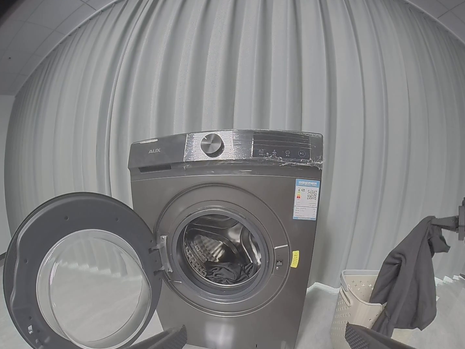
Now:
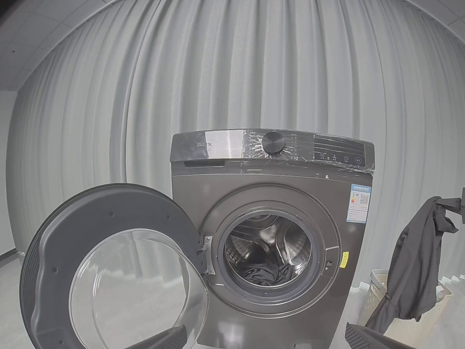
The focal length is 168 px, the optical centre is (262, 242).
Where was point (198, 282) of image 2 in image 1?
[143, 277]
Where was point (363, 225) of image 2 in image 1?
[314, 222]
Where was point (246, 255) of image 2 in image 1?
[218, 254]
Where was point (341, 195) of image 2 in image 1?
[285, 191]
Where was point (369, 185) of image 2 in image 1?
[317, 179]
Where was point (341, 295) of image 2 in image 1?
[299, 296]
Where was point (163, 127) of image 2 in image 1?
[143, 132]
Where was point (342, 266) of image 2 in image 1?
[293, 265]
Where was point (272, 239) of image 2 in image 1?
[239, 239]
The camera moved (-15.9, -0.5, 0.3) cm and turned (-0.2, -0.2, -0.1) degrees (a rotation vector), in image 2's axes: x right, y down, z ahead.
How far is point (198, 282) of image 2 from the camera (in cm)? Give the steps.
In image 1: (143, 277)
Lens distortion: too large to triangulate
Depth by eye ≈ 37.9 cm
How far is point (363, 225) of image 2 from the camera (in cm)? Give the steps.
In image 1: (314, 222)
Lens distortion: too large to triangulate
Depth by eye ≈ 46.4 cm
